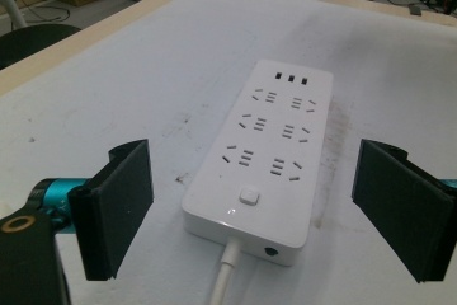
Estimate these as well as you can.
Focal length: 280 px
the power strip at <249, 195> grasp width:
8.3 centimeters.
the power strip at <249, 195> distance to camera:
19.1 centimeters.
